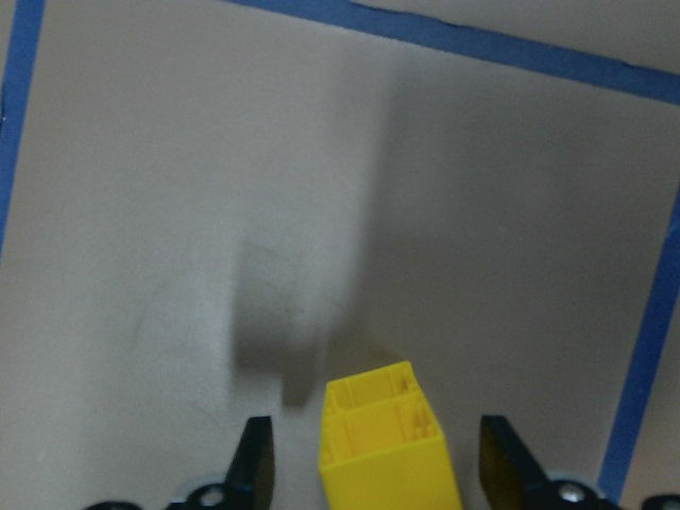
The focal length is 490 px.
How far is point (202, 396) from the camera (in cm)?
18.3
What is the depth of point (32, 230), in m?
0.179
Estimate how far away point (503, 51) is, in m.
0.172
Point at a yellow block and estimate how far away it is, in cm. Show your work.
Location: (387, 440)
Endpoints: (319, 463), (442, 433)
Apparent size = √((442 - 319)² + (463 - 433)²) = 127 px
Actual size ≈ 3.2 cm
Depth = focal length × actual size / apparent size = 490 × 3.2 / 127 = 12.3 cm
